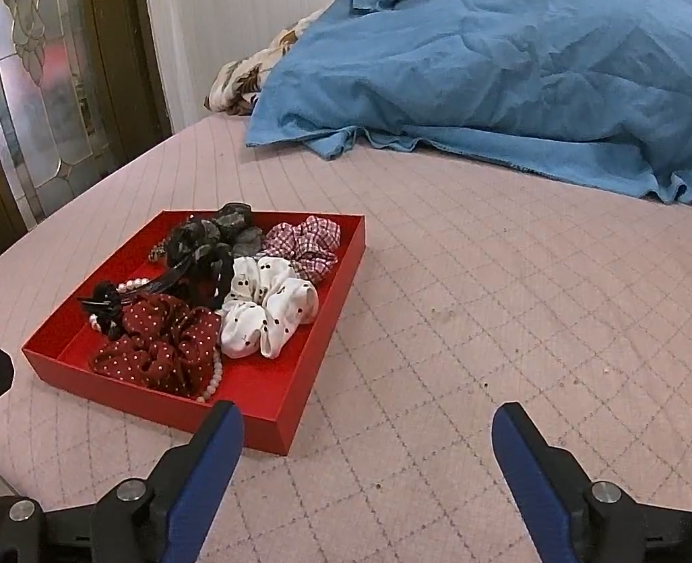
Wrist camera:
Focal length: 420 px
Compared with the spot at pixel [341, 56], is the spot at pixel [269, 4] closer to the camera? no
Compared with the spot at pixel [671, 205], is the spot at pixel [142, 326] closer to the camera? yes
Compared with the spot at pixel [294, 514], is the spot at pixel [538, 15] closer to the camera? no
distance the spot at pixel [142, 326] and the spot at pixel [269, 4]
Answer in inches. 41.2 inches
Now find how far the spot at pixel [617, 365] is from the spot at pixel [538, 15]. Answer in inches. 22.7 inches
